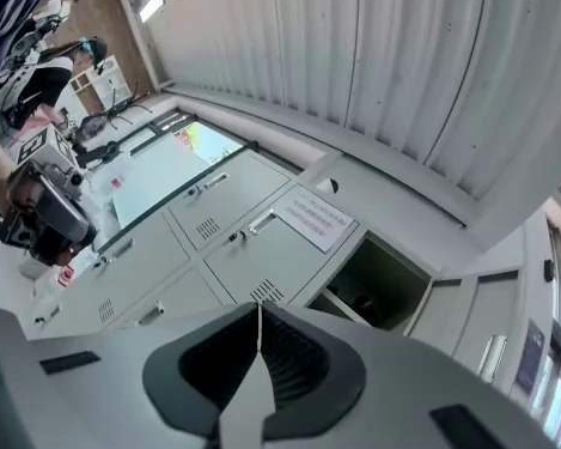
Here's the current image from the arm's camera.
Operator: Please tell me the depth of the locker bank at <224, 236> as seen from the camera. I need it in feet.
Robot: around 1.8 feet
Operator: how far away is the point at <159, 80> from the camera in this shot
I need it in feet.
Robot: around 10.2 feet
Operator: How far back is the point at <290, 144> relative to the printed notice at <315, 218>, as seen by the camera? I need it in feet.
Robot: around 3.7 feet
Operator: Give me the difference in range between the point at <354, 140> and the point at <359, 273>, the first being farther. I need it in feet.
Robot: around 2.3 feet
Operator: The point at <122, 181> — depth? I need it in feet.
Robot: around 4.1 feet
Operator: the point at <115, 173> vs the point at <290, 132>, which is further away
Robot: the point at <290, 132>
